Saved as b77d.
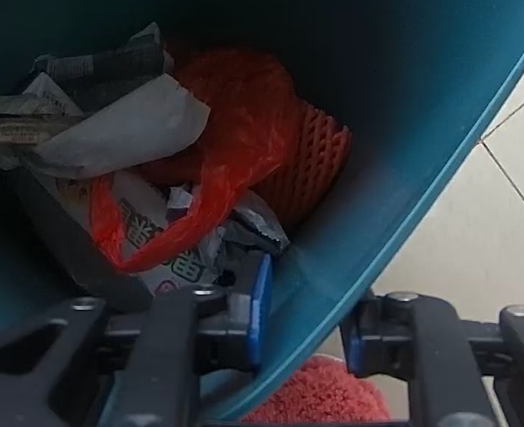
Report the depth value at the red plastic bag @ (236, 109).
0.319 m

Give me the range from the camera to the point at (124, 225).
0.295 m

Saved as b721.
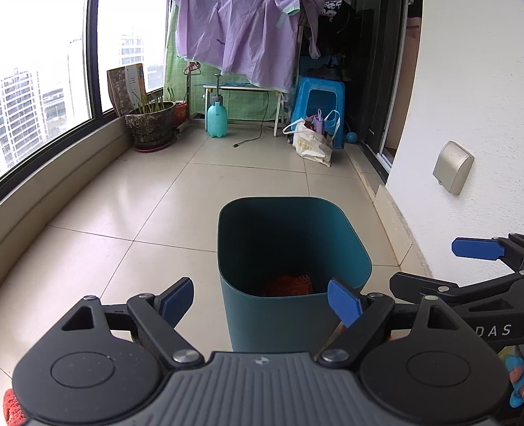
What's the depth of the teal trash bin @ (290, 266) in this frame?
0.564 m

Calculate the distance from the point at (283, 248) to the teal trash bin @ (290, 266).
0.055 m

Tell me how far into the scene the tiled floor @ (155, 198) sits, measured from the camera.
0.935 m

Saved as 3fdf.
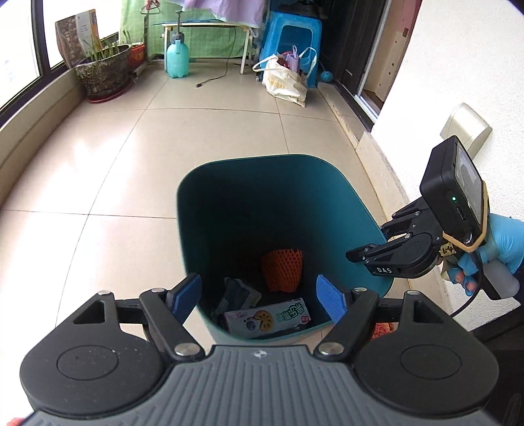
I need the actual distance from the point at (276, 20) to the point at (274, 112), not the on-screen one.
0.563 m

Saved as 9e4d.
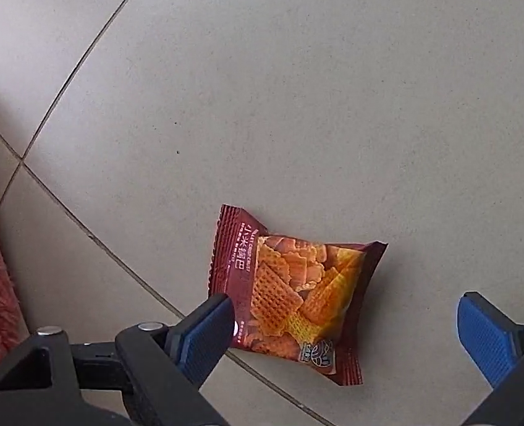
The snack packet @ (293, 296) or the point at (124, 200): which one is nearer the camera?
The snack packet @ (293, 296)

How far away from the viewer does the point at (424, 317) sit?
0.167 m

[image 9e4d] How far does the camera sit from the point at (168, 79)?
0.185 m

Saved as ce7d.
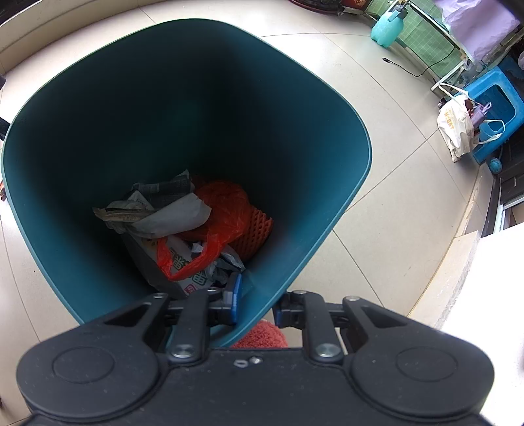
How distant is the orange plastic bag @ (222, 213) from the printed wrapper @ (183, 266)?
0.086 m

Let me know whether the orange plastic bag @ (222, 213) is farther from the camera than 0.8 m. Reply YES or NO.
NO

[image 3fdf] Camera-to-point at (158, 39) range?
1.073 m

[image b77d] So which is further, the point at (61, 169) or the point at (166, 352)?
The point at (61, 169)

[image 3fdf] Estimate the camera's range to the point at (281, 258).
0.462 m

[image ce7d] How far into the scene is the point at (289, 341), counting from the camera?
0.362 m

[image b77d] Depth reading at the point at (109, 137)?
0.294 m

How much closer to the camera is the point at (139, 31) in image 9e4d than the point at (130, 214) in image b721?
0.651 m

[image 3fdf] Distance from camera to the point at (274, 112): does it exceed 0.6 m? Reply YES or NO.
YES

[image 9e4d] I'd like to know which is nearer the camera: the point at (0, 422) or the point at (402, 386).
The point at (0, 422)

